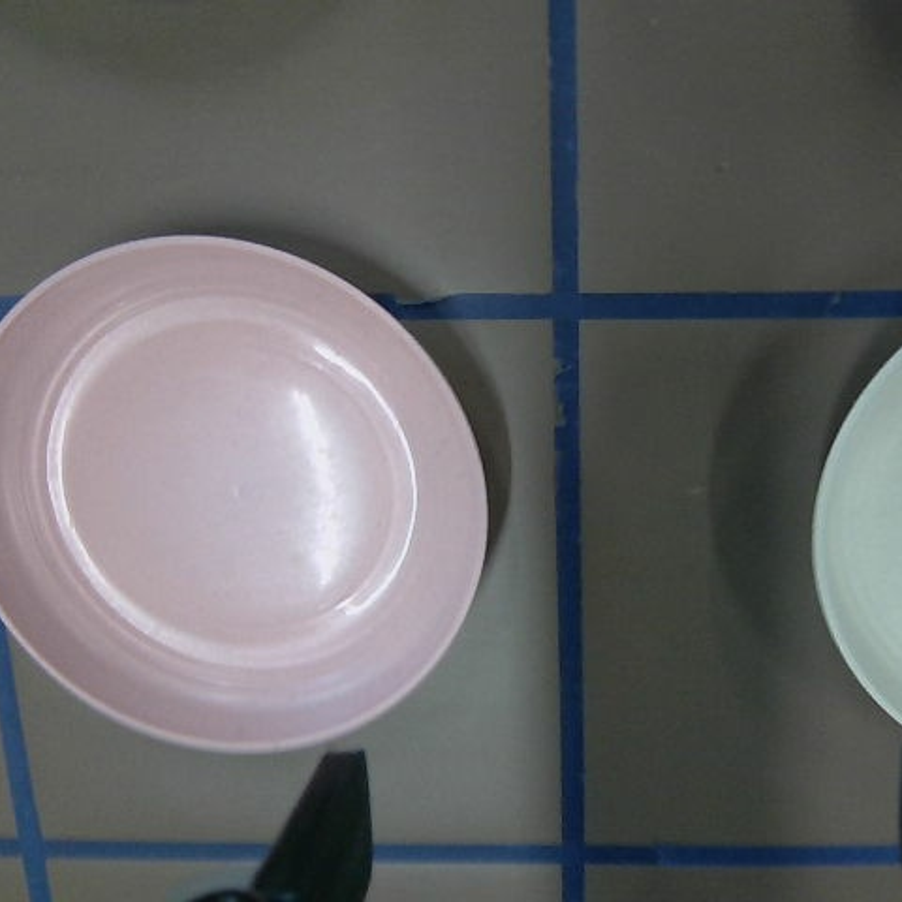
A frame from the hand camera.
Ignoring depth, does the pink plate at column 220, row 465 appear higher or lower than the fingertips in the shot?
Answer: higher
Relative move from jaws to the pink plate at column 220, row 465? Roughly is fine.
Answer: left by 142 millimetres; up by 35 millimetres; forward by 175 millimetres
